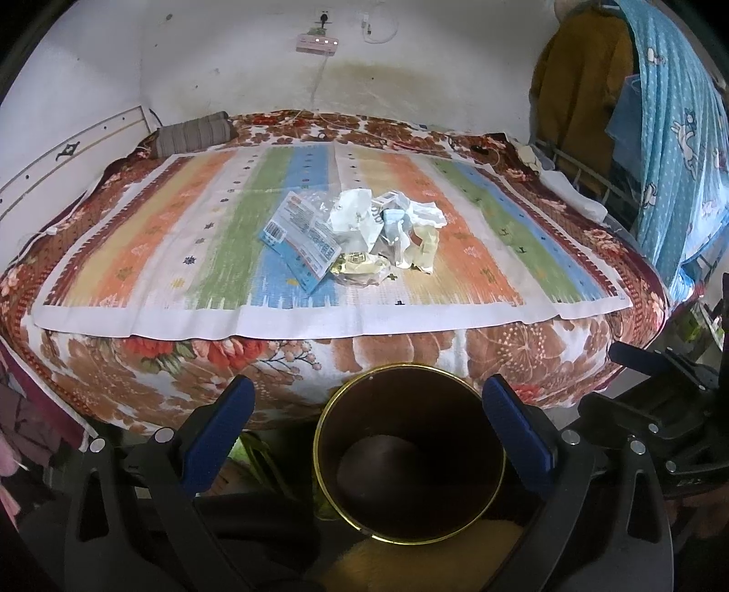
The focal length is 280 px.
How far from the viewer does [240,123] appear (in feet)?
3.357

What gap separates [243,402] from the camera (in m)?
0.096

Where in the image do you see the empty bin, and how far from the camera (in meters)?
(410, 455), 0.512 meters

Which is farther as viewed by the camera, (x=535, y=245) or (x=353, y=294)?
(x=535, y=245)

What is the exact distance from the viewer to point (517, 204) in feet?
2.625

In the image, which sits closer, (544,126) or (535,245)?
(535,245)

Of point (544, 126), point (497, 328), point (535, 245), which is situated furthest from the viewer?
point (544, 126)

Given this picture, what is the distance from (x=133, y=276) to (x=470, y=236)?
669 millimetres

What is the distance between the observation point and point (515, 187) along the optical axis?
3.137ft

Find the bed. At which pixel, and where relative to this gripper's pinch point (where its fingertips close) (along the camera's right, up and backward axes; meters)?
(136,254), offset (-0.434, 0.121, -0.253)

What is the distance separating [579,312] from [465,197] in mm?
459

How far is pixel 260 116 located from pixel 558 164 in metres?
1.491

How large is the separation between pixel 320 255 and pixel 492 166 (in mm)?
1075

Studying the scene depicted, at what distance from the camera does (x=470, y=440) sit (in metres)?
0.374

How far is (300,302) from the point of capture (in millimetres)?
368

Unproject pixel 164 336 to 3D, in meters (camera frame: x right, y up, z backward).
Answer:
(-0.274, -0.047, -0.301)

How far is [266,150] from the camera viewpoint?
0.852 m

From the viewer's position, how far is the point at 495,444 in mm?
317

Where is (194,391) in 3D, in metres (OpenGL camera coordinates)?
(-0.279, -0.144, -0.367)
